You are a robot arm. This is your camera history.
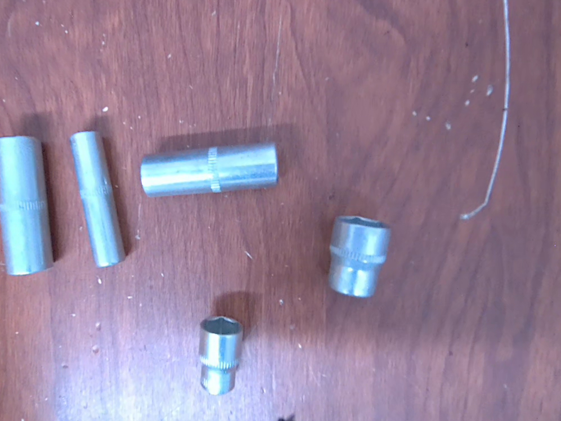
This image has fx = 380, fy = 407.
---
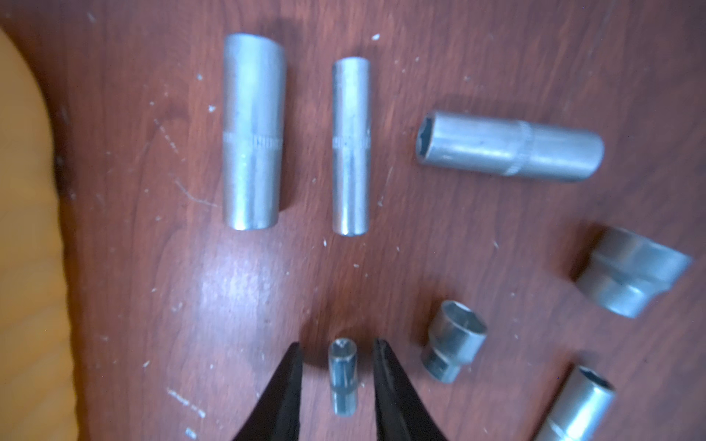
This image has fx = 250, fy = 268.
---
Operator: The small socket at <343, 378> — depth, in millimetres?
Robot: 92
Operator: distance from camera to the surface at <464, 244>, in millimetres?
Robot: 88
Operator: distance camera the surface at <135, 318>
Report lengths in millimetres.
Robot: 95
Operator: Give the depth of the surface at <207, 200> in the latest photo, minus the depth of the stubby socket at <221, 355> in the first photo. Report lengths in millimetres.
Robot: -41
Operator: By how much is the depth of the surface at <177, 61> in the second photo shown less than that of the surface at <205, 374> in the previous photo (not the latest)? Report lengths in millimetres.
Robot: 54
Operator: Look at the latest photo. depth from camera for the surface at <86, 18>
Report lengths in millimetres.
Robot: 74
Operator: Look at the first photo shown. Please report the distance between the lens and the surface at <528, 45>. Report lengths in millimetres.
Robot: 139
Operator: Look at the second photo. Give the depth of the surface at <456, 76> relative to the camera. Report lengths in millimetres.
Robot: 76
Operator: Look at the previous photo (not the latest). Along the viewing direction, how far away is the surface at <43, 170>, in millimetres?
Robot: 140
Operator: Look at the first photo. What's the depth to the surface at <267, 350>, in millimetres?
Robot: 141
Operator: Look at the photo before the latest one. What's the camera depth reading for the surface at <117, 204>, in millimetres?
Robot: 140
